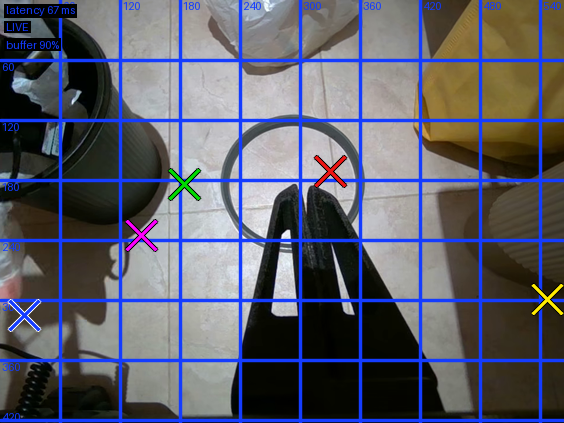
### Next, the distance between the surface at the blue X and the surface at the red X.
59.8 centimetres

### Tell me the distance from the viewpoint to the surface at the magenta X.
67.6 centimetres

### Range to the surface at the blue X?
64.9 centimetres

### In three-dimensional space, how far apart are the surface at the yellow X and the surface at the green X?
65.6 centimetres

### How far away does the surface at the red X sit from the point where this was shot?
69.1 centimetres

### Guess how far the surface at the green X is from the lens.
69.4 centimetres

